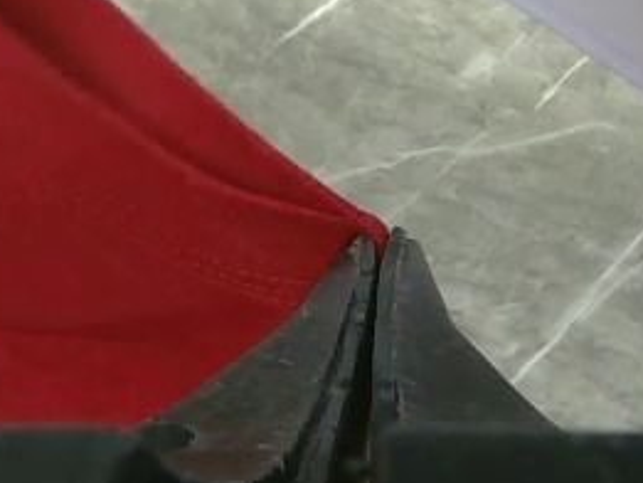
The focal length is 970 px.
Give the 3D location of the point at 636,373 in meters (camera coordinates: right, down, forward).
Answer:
(0.119, 0.050, 0.361)

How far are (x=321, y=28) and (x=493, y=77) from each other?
6.8cm

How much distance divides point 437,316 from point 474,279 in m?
0.248

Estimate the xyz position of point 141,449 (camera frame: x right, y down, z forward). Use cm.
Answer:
(-0.7, 0.8, 3.9)

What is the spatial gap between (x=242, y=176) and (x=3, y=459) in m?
0.241

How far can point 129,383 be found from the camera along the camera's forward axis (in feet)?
1.015

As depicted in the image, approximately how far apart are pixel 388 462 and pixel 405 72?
32.9 centimetres

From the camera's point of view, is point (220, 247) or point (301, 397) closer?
point (301, 397)

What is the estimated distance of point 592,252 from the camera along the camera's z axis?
36.1cm

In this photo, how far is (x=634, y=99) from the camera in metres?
0.367

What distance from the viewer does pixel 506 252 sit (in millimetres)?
356

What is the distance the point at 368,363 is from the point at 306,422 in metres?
0.019

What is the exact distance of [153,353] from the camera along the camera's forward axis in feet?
1.009

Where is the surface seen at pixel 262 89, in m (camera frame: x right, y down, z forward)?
(-0.021, -0.054, 0.347)

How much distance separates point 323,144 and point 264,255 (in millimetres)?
78

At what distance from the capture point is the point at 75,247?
293 millimetres

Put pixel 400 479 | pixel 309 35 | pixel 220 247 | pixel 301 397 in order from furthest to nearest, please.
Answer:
pixel 309 35, pixel 220 247, pixel 301 397, pixel 400 479

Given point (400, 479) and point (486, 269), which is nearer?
point (400, 479)

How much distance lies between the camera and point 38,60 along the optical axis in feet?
0.927

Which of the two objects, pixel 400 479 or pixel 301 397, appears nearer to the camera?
pixel 400 479

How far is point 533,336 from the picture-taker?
0.356m

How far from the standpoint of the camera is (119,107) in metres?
0.282

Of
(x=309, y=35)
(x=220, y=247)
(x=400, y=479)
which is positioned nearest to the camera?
(x=400, y=479)
